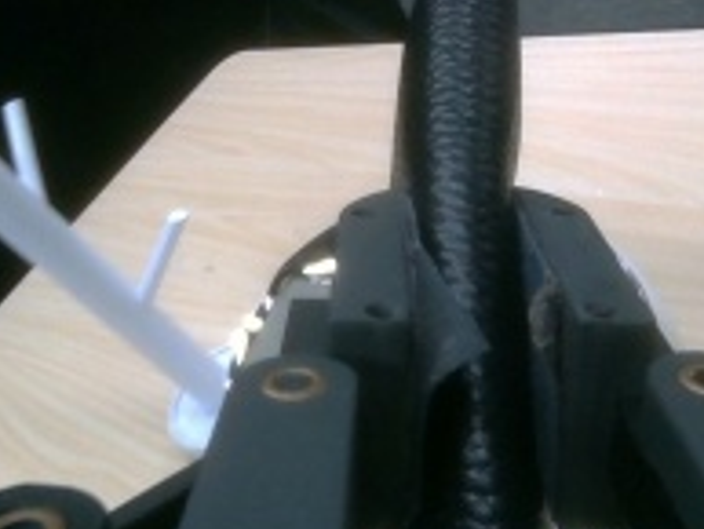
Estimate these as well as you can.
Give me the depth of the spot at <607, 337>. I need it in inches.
3.0

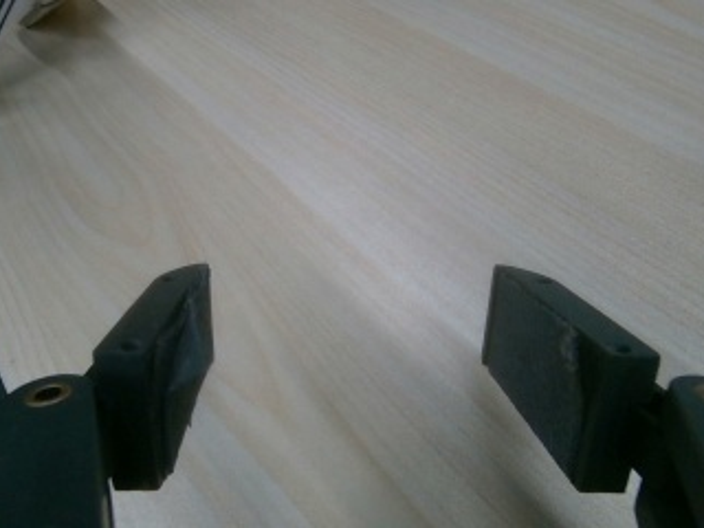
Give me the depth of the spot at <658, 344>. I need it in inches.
4.8

